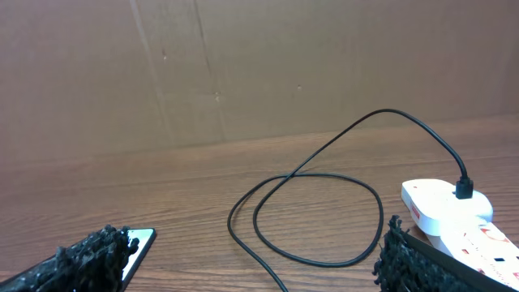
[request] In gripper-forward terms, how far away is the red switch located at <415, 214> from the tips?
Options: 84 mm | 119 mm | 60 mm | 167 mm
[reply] 167 mm
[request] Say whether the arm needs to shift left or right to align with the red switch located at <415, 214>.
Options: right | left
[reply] right
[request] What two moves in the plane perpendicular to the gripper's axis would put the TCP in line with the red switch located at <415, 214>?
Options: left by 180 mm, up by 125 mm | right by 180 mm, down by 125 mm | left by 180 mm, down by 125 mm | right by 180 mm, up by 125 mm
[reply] right by 180 mm, down by 125 mm
